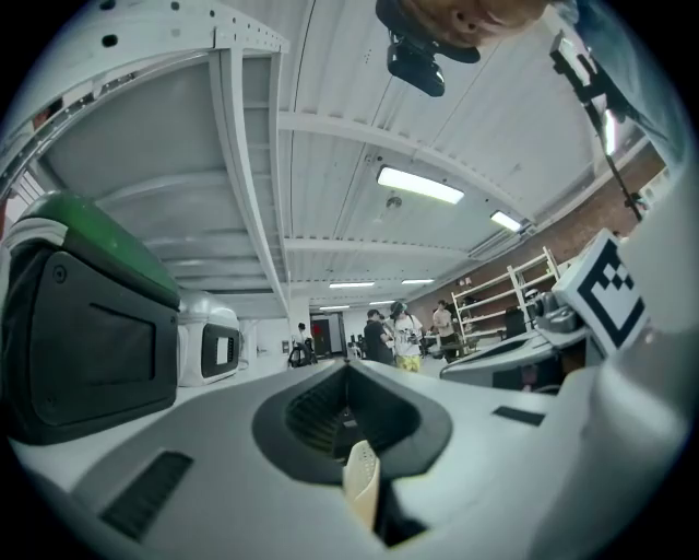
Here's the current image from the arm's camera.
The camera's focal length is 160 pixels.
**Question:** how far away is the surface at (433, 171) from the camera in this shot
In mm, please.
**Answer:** Its depth is about 1748 millimeters.

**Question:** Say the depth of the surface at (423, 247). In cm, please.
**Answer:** It's about 357.4 centimeters away.

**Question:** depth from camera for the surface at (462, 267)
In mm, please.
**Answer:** I'd estimate 4864 millimeters.

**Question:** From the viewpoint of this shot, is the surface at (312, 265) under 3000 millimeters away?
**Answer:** no

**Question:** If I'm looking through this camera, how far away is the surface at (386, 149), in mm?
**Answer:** The surface at (386, 149) sits about 1478 millimeters away.

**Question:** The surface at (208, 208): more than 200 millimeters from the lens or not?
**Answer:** yes

